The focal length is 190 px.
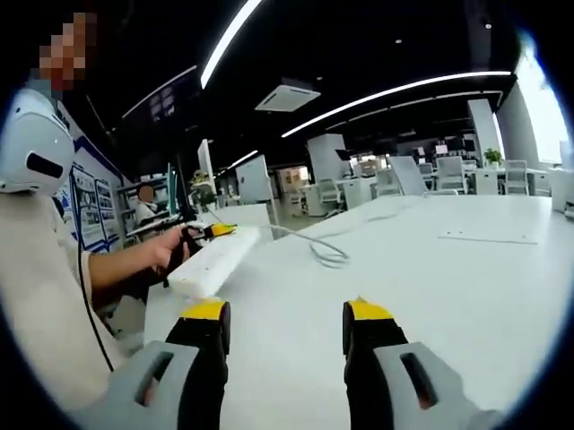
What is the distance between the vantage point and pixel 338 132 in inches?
202.85

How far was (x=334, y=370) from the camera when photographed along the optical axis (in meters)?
0.129

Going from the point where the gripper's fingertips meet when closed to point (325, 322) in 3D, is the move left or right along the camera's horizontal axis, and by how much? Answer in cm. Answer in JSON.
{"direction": "right", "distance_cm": 3.6}

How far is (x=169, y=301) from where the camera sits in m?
0.298

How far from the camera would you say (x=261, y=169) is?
241.1 cm

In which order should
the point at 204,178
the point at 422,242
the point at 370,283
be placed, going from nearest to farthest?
the point at 370,283, the point at 422,242, the point at 204,178

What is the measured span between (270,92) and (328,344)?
326.4cm

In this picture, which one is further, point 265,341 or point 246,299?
point 246,299

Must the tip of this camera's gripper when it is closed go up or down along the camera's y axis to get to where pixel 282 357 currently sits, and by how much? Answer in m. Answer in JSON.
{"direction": "down", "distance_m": 0.092}

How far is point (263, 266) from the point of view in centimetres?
41.7

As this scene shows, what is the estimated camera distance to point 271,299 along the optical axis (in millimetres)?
279

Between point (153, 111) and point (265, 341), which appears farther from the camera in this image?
point (153, 111)

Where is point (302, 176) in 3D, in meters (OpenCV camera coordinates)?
(0.466, -1.162, 5.298)

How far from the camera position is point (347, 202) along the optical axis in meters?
3.650

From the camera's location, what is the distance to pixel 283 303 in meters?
0.264

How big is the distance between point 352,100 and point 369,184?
6.341ft

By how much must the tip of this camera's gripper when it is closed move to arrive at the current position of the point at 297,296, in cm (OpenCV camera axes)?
(0.6, 6.7, 14.9)

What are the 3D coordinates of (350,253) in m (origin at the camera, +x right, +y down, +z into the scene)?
(0.138, 0.079, 0.388)

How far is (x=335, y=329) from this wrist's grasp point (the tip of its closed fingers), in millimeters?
106

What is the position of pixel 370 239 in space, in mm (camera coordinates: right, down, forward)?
(211, 55, 437)

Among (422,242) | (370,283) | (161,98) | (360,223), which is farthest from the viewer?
(161,98)

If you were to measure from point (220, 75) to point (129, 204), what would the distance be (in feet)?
13.140

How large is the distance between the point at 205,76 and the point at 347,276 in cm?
264.6

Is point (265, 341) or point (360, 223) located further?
point (360, 223)

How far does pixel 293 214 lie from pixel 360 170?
2.168m

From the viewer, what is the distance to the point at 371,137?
15.460ft

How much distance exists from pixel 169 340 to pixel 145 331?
262 millimetres
